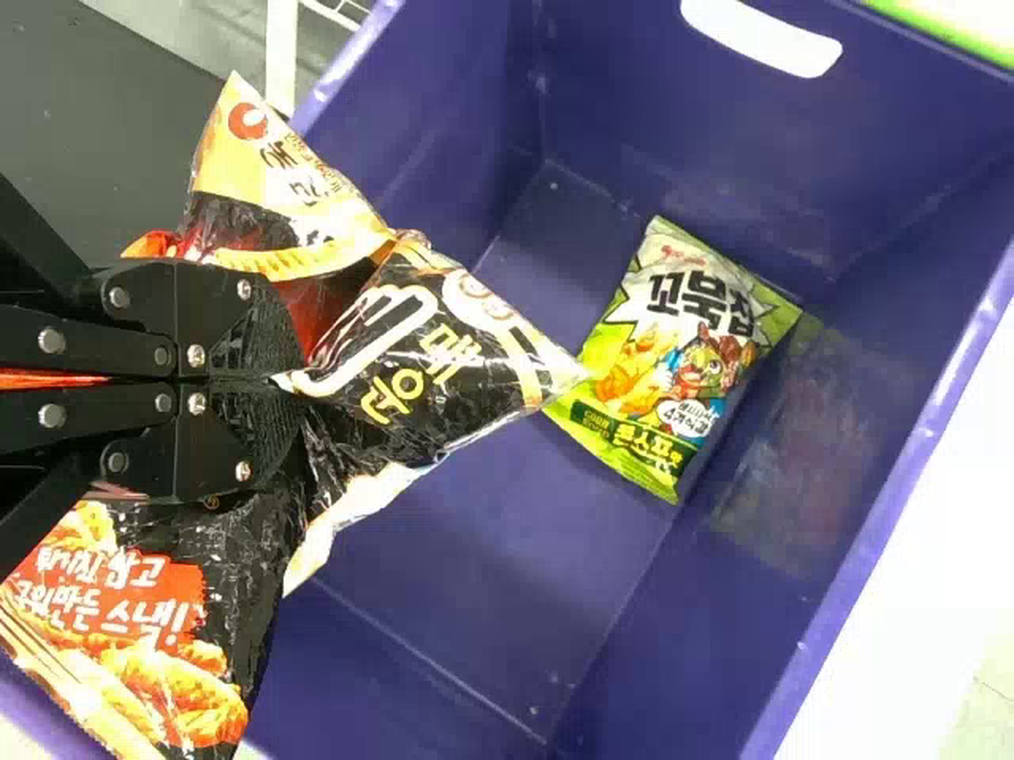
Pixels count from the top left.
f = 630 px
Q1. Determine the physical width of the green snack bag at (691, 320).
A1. 8.5 centimetres

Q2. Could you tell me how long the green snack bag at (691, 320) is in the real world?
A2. It's about 13.7 centimetres long.

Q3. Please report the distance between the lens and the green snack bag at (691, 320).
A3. I'd say 35.2 centimetres.

